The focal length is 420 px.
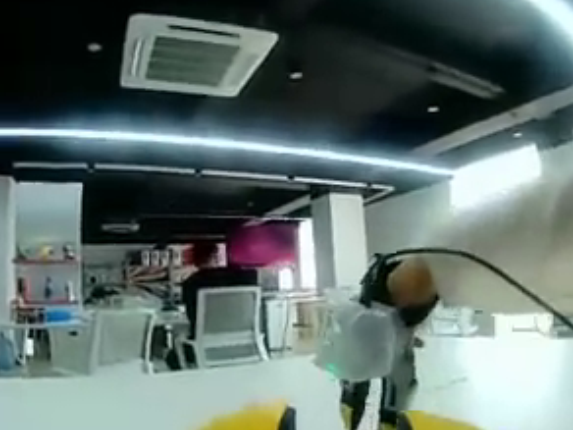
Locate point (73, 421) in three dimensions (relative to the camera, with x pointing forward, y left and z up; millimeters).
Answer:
(592, 383, -354)

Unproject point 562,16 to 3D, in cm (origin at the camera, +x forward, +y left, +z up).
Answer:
(213.2, -184.4, 138.3)

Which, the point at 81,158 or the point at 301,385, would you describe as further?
the point at 81,158

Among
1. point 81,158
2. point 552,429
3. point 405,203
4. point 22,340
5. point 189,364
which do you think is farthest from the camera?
point 405,203

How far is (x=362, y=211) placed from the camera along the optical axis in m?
5.345

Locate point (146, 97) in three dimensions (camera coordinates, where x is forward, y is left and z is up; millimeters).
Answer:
(3249, 1193, 979)

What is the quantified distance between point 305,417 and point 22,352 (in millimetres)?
4402

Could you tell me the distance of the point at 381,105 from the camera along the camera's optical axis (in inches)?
149.44

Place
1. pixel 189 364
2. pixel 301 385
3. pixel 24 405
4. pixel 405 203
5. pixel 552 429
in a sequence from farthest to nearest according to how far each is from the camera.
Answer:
pixel 405 203, pixel 189 364, pixel 301 385, pixel 24 405, pixel 552 429

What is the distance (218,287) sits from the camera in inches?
101.47

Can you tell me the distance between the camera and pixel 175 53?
2472mm

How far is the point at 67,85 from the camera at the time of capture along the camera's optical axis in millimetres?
2873

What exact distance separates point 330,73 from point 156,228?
11.008ft

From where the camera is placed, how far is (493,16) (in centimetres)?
247.2

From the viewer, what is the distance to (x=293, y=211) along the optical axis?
5.457m

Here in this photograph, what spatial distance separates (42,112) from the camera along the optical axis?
3.183 m

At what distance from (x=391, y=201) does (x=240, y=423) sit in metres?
5.312

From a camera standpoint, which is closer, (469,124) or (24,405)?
(24,405)

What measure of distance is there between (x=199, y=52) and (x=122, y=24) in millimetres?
578

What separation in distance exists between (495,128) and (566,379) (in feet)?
12.710

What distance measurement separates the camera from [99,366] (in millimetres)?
1854

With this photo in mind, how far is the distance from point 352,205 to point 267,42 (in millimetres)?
3182

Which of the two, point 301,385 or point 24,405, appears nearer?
point 24,405
